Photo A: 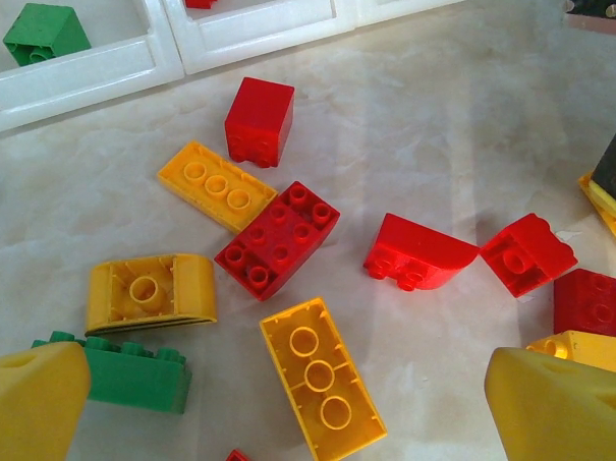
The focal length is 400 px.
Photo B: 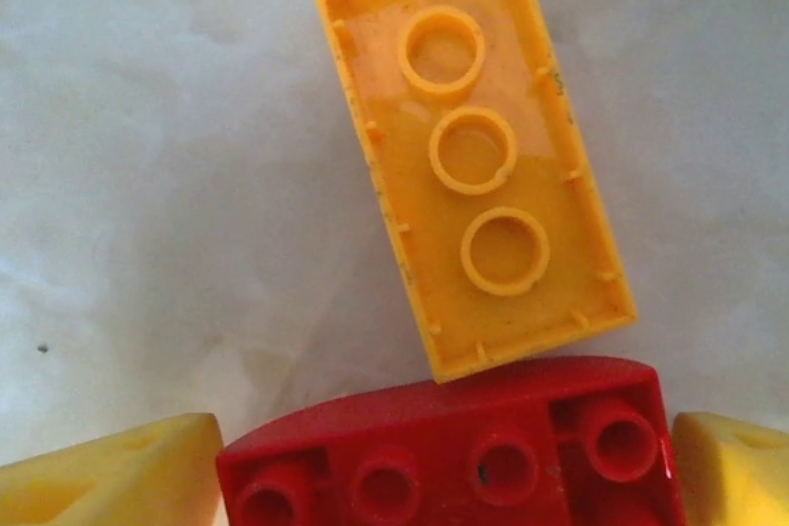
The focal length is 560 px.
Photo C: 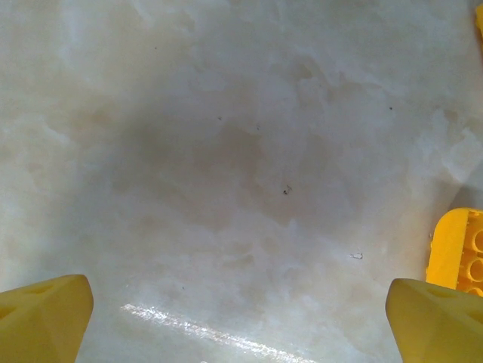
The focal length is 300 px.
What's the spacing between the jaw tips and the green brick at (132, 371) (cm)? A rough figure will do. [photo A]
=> Measured from the fingertips, the green brick at (132, 371) is 10 cm away.
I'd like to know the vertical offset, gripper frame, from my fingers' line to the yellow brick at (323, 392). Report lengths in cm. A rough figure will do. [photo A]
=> From the hand camera's perspective, the yellow brick at (323, 392) is offset from the gripper centerline by 7 cm down.
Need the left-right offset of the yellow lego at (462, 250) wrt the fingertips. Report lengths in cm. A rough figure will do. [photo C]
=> The horizontal offset in the image from the tool tip to the yellow lego at (462, 250) is 12 cm to the right.
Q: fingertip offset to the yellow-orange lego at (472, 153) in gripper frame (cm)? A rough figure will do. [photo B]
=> The hand-frame displacement from the fingertips to the yellow-orange lego at (472, 153) is 0 cm to the right, 4 cm up and 2 cm forward.
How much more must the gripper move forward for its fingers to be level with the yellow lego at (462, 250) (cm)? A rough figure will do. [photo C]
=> For the fingertips to be even with the yellow lego at (462, 250), the arm must advance 6 cm.
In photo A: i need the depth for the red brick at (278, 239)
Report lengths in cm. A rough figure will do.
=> Seen from the camera, the red brick at (278, 239) lies at a depth of 20 cm.
